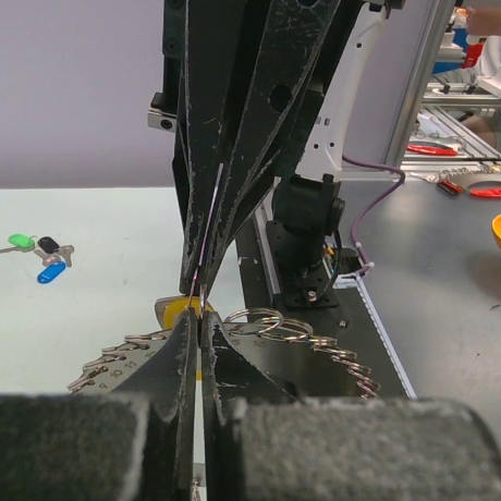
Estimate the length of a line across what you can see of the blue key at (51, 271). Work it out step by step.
Actual size ≈ 4.5 cm
Endpoints: (39, 282), (62, 262)
Size in the image = √((62 - 39)² + (282 - 262)²) = 30 px
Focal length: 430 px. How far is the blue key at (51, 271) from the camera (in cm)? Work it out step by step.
Depth = focal length · actual size / size in the image = 430 · 4.5 / 30 = 64.5 cm
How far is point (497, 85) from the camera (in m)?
1.24
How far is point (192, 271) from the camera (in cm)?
16.8
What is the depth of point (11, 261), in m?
0.63
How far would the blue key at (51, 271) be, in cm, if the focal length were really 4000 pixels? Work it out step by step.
Depth = focal length · actual size / size in the image = 4000 · 4.5 / 30 = 600.0 cm
